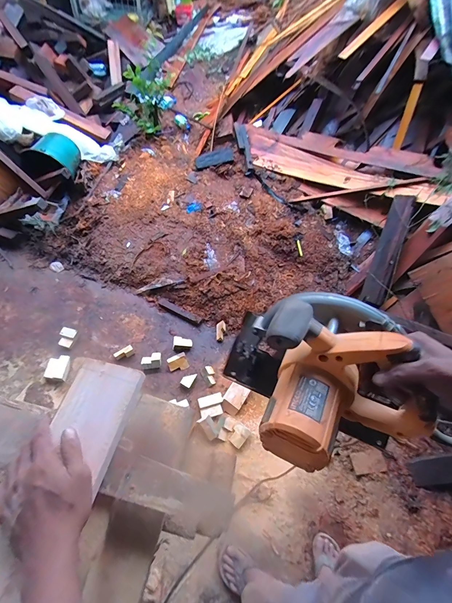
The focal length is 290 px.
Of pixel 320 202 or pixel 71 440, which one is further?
pixel 320 202

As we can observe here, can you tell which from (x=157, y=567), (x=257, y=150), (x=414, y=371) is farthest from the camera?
(x=257, y=150)

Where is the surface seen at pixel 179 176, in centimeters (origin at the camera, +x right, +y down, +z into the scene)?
(-31.2, -83.8, 194.1)

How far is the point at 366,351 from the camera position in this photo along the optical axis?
34.8 cm

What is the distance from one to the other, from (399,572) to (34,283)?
196.3 centimetres

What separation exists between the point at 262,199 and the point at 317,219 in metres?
0.34

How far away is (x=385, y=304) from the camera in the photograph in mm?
1462

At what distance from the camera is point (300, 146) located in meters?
1.87

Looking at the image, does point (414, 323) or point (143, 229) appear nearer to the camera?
point (414, 323)

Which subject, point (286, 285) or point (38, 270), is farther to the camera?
point (38, 270)

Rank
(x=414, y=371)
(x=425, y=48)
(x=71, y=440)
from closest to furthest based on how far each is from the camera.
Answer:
(x=414, y=371)
(x=71, y=440)
(x=425, y=48)

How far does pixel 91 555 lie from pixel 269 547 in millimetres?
1005

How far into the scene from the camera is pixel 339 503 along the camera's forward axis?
1.14m

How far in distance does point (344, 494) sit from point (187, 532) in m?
0.97

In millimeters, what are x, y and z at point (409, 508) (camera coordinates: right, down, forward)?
(706, 794, 1108)

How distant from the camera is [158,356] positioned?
1429mm

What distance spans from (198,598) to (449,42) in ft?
8.40

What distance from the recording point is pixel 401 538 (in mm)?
1071

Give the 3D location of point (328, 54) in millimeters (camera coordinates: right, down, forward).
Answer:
(665, -1595, 1868)

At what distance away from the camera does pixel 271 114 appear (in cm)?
222.6

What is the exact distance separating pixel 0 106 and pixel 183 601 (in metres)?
2.77

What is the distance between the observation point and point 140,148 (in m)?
2.23

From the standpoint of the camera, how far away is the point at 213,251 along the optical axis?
1.64m
